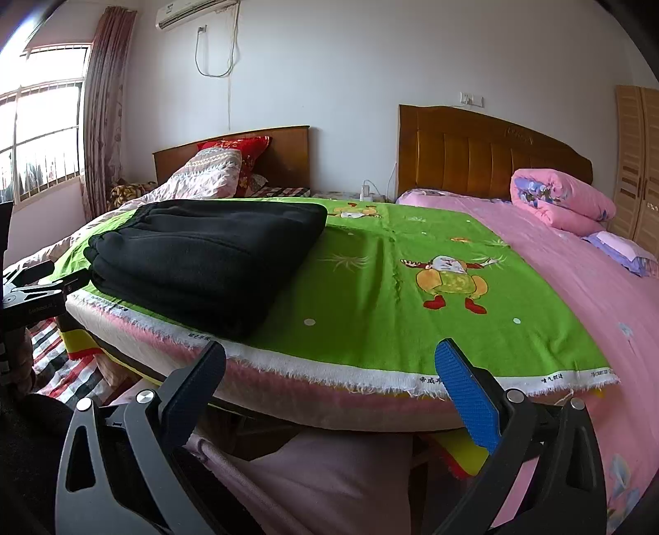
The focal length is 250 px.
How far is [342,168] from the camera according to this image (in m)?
1.680

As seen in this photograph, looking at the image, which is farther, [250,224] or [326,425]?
[250,224]

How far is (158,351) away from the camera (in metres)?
0.188

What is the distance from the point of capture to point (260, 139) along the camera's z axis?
1567 mm

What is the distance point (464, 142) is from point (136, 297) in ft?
5.820

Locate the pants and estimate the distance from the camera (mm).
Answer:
[206,259], 196 mm

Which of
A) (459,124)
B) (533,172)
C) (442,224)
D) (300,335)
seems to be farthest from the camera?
(459,124)

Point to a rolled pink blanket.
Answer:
(560, 202)

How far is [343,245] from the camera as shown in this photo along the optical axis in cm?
38.4

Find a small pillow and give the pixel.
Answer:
(622, 251)

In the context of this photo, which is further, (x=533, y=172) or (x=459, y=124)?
(x=459, y=124)

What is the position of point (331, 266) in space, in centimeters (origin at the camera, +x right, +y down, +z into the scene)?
(0.1, -0.9, 32.3)

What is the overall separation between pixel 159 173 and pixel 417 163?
2.168 m

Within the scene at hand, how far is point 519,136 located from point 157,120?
9.709ft

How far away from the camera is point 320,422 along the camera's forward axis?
0.177 m

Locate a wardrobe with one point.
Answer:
(639, 165)

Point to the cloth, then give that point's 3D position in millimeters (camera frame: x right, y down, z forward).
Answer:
(412, 305), at (83, 32, 248)

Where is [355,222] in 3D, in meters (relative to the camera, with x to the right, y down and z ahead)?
(0.048, -0.099, 0.493)

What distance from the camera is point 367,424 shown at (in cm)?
16.8

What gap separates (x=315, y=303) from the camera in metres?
0.250

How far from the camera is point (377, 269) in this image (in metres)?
0.317

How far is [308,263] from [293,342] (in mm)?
146
